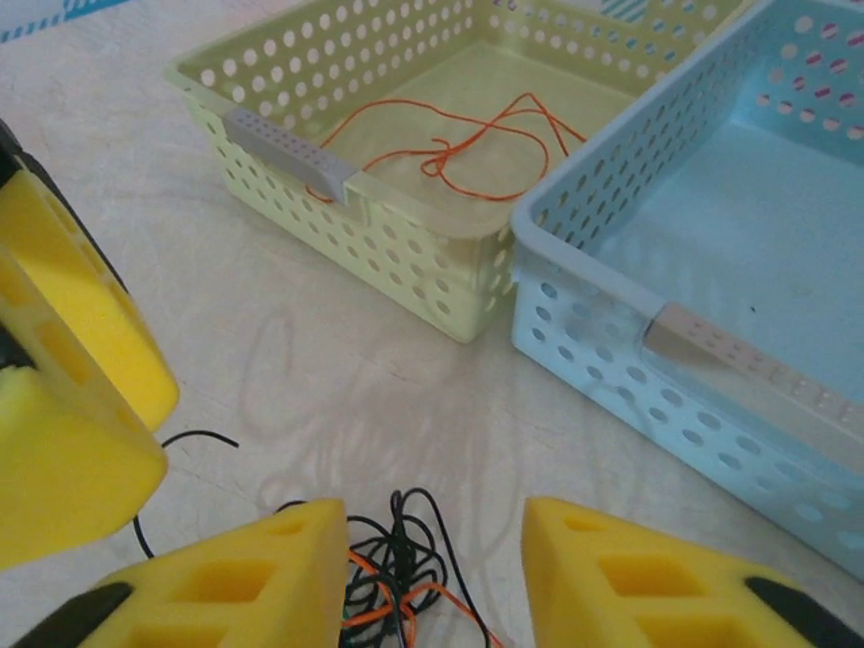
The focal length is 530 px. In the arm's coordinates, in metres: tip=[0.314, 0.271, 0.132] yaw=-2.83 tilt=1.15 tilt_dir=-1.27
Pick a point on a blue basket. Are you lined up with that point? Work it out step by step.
Blue basket: at (689, 270)
Going straight down, the gripper lands at: (427, 644)
Offset right in the picture ≈ 0.142 m
Offset up in the picture ≈ 0.175 m
Picture right, in the arm's axes = (cos(yaw), sin(yaw)) = (cos(-2.83), sin(-2.83)) = (-0.952, -0.307)
Picture up, in the arm's axes = (-sin(yaw), cos(yaw)) = (0.307, -0.952)
Move = offset right × picture right + offset up × picture up = 0.142 × (-0.952, -0.307) + 0.175 × (0.307, -0.952) = (-0.081, -0.210) m
Goal = tip + move = (0.314, 0.271) + (-0.081, -0.210) = (0.233, 0.061) m
Distance to move = √((-0.081)² + (-0.210)²) = 0.225 m
Lined up (within 0.02 m)? 0.225 ≥ 0.02, so no
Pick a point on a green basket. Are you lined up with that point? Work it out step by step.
Green basket: at (277, 84)
Going straight down, the gripper lands at: (427, 644)
Offset right in the picture ≈ -0.092 m
Offset up in the picture ≈ 0.290 m
Picture right, in the arm's axes = (cos(yaw), sin(yaw)) = (cos(-2.83), sin(-2.83)) = (-0.952, -0.307)
Picture up, in the arm's axes = (-sin(yaw), cos(yaw)) = (0.307, -0.952)
Move = offset right × picture right + offset up × picture up = -0.092 × (-0.952, -0.307) + 0.290 × (0.307, -0.952) = (0.177, -0.248) m
Goal = tip + move = (0.314, 0.271) + (0.177, -0.248) = (0.491, 0.023) m
Distance to move = √(0.177² + (-0.248)²) = 0.305 m
Lined up (within 0.02 m)? 0.305 ≥ 0.02, so no
